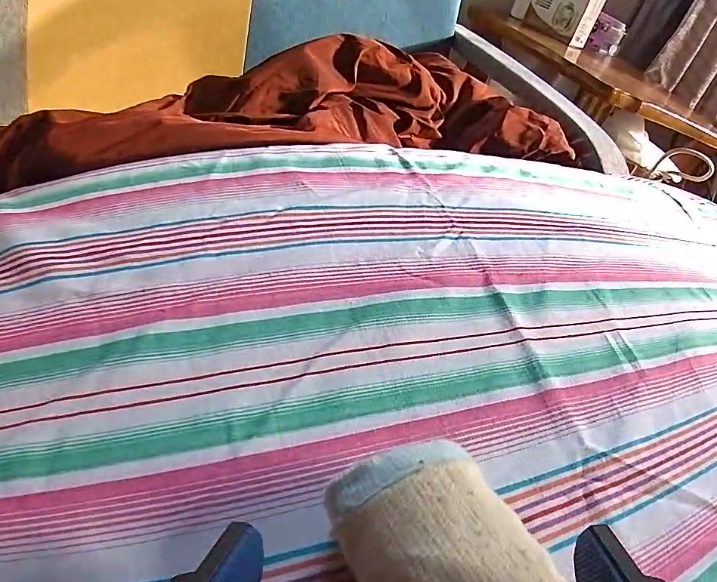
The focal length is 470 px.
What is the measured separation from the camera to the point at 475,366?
20.7 cm

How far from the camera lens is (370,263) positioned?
0.795ft

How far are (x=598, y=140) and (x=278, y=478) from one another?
22.74 inches

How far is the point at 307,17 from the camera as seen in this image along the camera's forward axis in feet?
2.219

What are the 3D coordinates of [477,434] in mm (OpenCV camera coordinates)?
(49, 59, 181)

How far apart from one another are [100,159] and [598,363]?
1.100 feet

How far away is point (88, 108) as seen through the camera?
639mm

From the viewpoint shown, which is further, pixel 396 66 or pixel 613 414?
pixel 396 66

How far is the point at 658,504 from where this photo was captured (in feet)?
0.550

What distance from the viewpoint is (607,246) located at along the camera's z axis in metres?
0.312

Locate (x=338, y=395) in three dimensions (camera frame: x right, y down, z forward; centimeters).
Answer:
(-0.8, 4.2, 18.2)

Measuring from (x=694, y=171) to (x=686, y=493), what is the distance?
39.05 inches

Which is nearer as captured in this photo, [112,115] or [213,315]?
[213,315]

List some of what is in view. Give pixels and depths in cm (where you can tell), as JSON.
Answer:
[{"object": "wooden bedside table", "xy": [602, 69], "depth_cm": 79.4}, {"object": "rolled cream sock", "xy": [443, 560], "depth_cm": 10.5}, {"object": "crumpled rust-brown blanket", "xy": [307, 107]}, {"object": "striped sheet", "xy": [270, 341], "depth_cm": 19.6}]

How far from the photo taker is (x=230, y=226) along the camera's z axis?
24.3 centimetres

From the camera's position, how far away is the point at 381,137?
442 millimetres

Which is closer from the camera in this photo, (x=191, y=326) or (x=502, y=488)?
(x=502, y=488)
